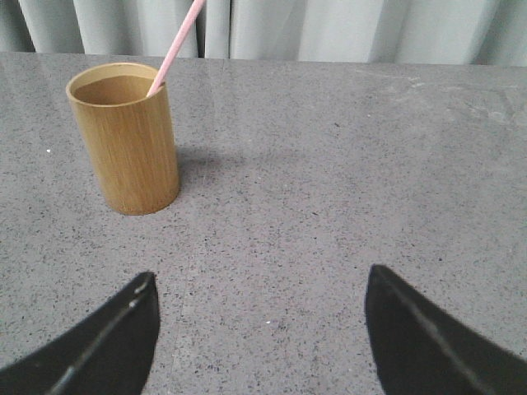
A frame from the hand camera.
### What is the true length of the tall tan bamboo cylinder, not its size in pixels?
Approximately 0.146 m.

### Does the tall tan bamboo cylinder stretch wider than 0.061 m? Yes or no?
Yes.

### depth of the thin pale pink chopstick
It's 0.333 m away.

